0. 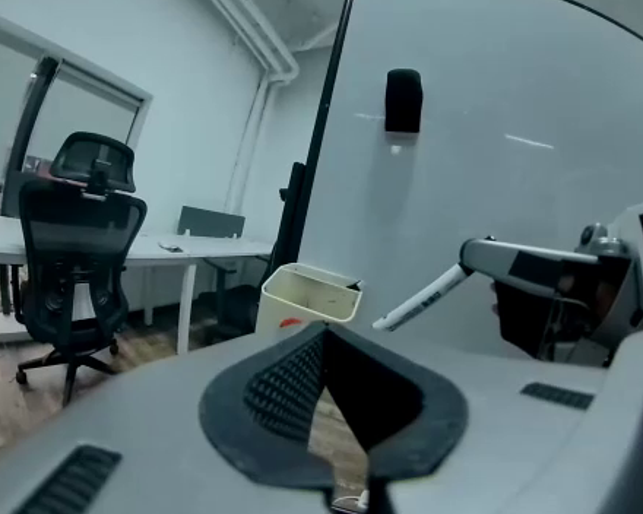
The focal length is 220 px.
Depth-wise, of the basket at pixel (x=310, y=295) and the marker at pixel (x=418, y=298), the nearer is the marker.
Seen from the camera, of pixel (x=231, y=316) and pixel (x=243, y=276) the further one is pixel (x=243, y=276).
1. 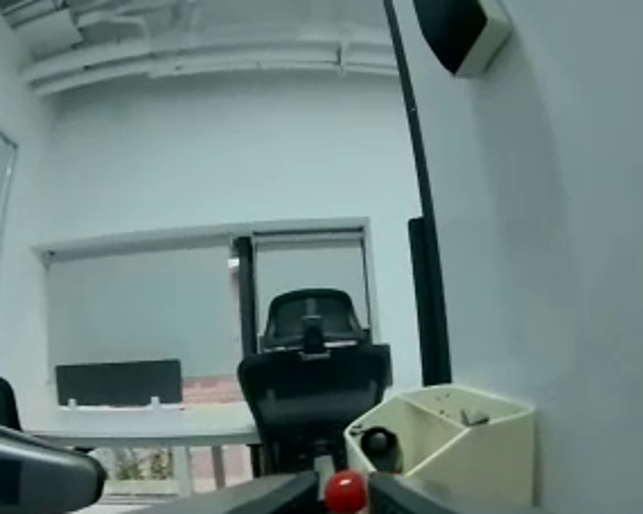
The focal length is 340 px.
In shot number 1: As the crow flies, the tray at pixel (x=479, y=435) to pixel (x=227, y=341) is 2.0 m.
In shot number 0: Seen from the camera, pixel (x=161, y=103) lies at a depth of 1.3 m.
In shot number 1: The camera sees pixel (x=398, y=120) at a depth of 2.4 m.
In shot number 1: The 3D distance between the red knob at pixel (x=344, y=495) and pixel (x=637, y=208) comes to 0.2 m.
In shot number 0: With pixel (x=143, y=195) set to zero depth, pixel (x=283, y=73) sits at 0.6 m.
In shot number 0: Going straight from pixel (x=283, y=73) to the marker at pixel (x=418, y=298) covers 2.9 m.
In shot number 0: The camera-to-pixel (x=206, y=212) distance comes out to 1.8 m.
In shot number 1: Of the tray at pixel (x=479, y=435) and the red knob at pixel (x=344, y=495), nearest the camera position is the tray.
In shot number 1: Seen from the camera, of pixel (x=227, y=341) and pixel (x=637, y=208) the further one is pixel (x=227, y=341).
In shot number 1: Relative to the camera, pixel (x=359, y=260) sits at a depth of 2.3 m.
